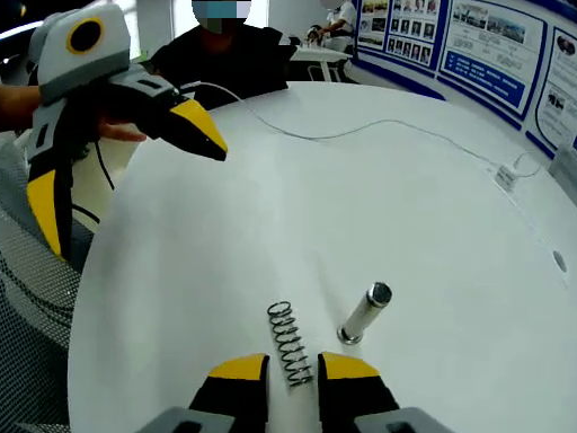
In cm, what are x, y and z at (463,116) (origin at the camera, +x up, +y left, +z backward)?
(35.9, -58.0, -59.0)

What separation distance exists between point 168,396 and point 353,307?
13.4 cm

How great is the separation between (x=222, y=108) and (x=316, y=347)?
44.3 centimetres

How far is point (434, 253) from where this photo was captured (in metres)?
0.180

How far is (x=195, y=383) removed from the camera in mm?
106

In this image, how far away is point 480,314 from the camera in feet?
0.443

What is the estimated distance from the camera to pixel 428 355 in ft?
0.386

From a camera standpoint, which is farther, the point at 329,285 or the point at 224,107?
the point at 224,107

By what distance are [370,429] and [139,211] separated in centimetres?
25.4

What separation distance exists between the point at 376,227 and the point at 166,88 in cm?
20.2

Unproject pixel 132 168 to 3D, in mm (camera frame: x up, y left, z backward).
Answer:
(72, 216, -275)

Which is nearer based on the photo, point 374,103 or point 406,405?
point 406,405

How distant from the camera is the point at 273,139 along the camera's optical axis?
31.6 cm

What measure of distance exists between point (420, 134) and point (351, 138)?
0.167 meters

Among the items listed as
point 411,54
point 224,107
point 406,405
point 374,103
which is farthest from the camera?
point 411,54

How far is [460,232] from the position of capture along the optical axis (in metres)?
0.200

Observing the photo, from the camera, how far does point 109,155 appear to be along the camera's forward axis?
2.105m

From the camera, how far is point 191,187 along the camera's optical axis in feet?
0.777

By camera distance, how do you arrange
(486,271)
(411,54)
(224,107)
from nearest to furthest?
(486,271), (224,107), (411,54)

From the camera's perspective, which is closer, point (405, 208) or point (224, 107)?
point (405, 208)

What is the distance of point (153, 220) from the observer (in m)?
0.202

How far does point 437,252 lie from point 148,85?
270mm

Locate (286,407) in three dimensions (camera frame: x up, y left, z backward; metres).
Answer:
(-0.104, 0.002, -0.100)
